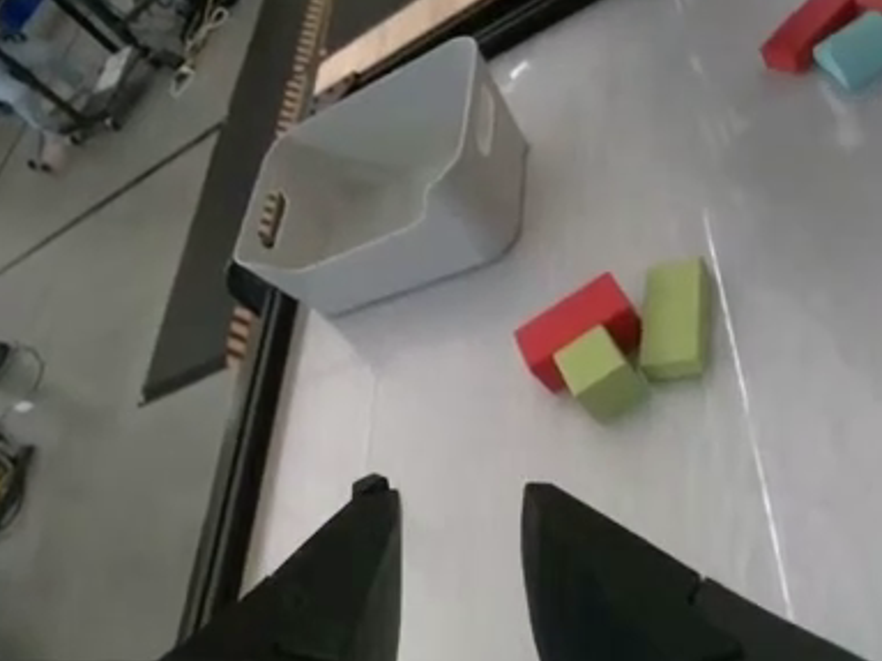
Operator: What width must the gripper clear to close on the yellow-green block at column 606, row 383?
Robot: 2.8 centimeters.
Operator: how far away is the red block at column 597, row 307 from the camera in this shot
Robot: 38.1 centimeters.
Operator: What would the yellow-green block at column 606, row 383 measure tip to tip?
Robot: 4.4 centimeters.
